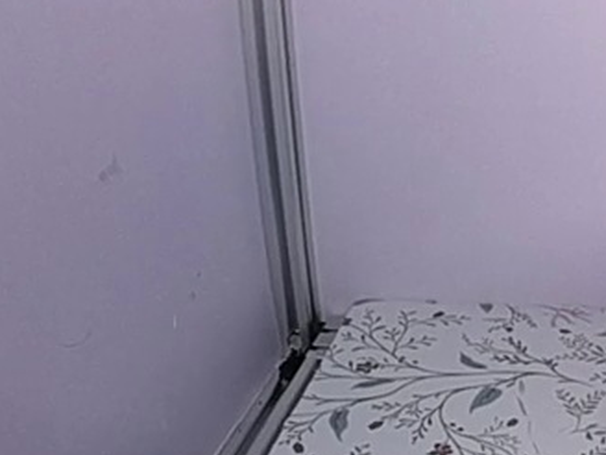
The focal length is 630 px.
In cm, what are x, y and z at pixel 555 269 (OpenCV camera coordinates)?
(20.2, 3.1, 47.7)

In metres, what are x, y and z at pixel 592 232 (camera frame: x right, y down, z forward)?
(0.225, 0.000, 0.456)

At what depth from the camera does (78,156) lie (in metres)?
0.299

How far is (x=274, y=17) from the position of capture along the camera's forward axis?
46.7cm

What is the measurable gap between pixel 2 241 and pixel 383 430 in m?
0.241

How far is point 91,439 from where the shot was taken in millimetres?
299

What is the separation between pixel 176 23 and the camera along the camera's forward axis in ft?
1.243

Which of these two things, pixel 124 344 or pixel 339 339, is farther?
pixel 339 339

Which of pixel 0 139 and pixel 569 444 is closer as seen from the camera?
pixel 0 139

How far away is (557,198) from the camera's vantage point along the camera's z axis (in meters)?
0.457

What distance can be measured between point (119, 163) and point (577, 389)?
31.4 cm

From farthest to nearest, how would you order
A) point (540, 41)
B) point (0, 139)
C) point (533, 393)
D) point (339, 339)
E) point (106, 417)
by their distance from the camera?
point (339, 339) → point (540, 41) → point (533, 393) → point (106, 417) → point (0, 139)

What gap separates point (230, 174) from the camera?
459 mm

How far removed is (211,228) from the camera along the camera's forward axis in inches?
17.01

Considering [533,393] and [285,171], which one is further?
[285,171]

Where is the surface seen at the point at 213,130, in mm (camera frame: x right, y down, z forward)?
(-62, -67, 432)

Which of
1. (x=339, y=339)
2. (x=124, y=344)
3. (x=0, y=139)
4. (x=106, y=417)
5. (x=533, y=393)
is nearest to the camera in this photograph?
(x=0, y=139)

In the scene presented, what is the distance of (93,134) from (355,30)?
0.239 metres

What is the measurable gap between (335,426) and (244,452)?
62 mm

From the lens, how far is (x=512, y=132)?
454 millimetres

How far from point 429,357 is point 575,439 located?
0.433 feet

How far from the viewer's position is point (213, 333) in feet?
1.414

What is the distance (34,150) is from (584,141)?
0.372 meters
